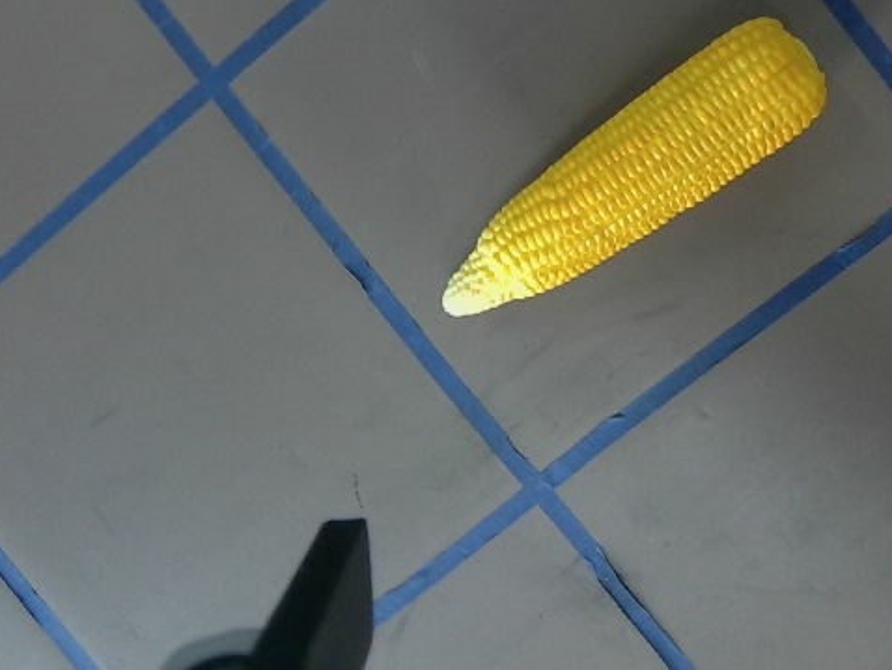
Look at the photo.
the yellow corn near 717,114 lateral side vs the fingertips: right
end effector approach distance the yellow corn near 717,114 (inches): 7.3
